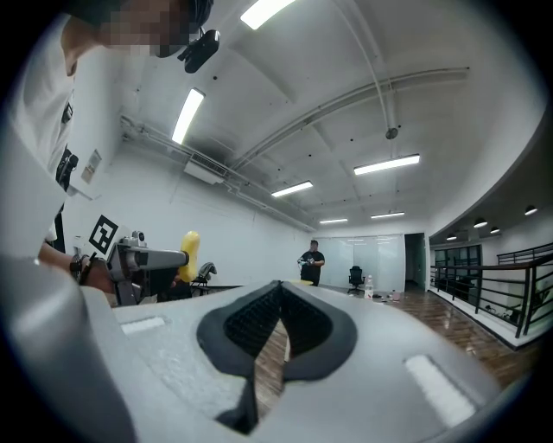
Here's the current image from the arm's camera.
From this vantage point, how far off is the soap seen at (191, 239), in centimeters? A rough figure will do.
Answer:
21 centimeters.
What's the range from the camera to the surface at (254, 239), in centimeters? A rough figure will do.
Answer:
445 centimeters.
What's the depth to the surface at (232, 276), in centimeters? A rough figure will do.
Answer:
366 centimeters.
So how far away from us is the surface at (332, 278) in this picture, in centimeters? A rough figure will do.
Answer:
562 centimeters.
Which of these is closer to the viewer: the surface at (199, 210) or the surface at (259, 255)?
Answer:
The surface at (199, 210).
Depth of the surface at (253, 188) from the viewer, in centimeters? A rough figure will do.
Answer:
429 centimeters.
